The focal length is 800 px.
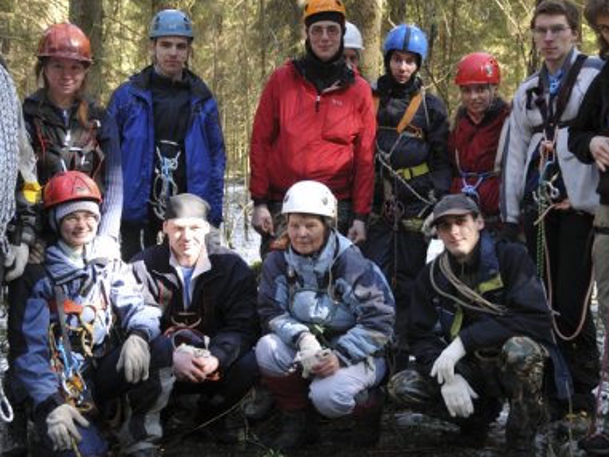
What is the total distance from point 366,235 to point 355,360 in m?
1.32

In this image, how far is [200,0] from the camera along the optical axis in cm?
1267

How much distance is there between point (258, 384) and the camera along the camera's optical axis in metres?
5.09

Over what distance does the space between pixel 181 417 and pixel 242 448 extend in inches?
20.8

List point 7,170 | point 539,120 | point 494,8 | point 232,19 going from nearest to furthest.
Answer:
point 7,170
point 539,120
point 494,8
point 232,19

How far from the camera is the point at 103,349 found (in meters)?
4.70

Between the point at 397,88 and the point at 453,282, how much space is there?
174 cm

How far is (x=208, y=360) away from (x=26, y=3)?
701cm

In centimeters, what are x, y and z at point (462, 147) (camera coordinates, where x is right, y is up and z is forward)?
(112, 57, 563)

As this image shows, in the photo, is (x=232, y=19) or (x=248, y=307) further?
(x=232, y=19)

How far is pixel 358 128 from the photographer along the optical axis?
543cm

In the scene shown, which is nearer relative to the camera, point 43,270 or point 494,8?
point 43,270

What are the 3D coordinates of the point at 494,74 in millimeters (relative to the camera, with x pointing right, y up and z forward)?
(1289, 1045, 5398)

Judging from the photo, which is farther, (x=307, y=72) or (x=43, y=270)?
(x=307, y=72)

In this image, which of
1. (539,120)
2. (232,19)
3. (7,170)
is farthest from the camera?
(232,19)

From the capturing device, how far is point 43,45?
15.8ft

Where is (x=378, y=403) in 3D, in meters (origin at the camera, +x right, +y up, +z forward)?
(0.44, -1.04, 4.73)

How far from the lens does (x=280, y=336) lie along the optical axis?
4.73m

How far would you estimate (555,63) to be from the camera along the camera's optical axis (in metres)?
5.00

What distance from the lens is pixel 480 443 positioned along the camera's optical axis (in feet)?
15.8

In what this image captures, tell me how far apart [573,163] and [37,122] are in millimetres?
3265

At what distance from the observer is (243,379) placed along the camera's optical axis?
4.87m

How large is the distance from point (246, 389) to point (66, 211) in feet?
4.99
